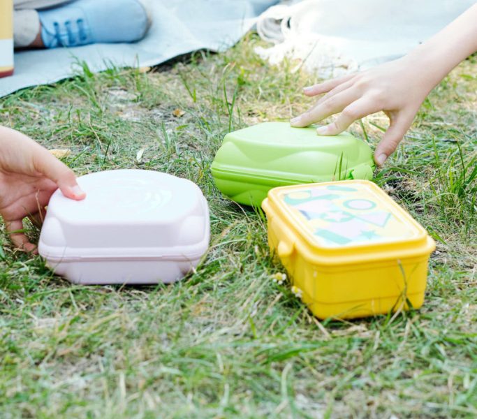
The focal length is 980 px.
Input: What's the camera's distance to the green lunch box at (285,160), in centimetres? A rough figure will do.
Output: About 99 centimetres.
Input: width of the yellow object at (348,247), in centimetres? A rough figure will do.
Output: About 12 centimetres.
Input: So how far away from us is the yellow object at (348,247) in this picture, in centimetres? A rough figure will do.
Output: About 81 centimetres.
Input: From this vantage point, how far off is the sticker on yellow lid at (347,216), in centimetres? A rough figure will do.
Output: About 87 centimetres.
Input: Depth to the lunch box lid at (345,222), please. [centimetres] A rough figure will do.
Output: About 86 centimetres.
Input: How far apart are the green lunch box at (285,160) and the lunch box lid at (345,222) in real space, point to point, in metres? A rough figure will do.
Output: About 0.15 metres.
